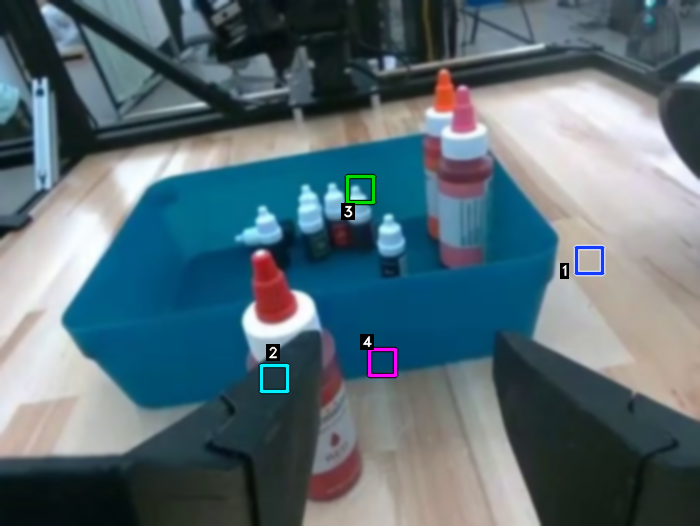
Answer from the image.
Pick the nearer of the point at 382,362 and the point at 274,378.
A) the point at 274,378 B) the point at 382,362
A
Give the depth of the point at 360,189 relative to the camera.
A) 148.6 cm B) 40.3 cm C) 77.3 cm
B
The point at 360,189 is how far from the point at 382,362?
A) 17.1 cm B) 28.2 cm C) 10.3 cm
A
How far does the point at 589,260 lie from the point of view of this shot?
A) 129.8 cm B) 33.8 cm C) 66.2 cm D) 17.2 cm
B
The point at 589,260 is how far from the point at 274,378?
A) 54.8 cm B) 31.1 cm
B
